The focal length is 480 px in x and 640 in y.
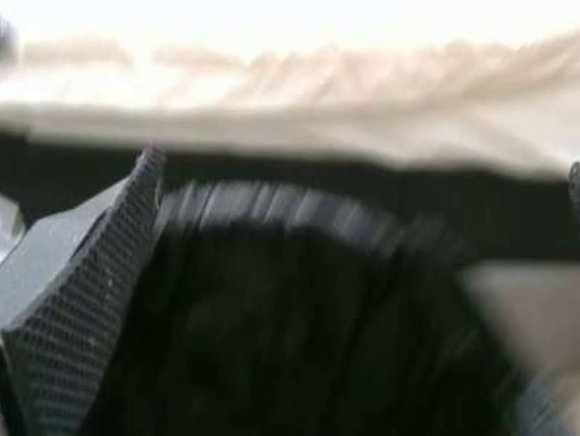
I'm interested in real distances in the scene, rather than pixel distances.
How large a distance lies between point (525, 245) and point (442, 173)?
19.6cm

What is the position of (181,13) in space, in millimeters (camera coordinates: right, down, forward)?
(-125, -178, 559)

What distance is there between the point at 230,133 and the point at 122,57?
138 mm

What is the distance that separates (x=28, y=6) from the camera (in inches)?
20.48

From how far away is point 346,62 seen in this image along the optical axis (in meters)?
0.59

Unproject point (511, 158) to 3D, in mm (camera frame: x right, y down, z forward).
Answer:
(329, -66, 684)

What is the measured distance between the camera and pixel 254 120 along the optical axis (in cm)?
59.4

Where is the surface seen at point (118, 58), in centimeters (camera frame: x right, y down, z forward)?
(-19.2, -13.5, 55.1)

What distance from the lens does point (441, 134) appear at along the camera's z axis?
0.65 m

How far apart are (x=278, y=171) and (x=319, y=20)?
0.16 m

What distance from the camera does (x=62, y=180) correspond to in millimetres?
604

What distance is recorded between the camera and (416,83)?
608 mm

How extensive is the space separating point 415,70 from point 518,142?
0.660ft

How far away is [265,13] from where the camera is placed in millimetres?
579

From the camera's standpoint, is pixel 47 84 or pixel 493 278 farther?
pixel 493 278

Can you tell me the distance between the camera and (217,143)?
0.60m

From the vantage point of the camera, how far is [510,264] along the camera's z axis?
2.474 feet

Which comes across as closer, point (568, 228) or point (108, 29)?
point (108, 29)

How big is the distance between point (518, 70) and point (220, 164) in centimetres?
41.8

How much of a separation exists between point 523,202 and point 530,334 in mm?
182
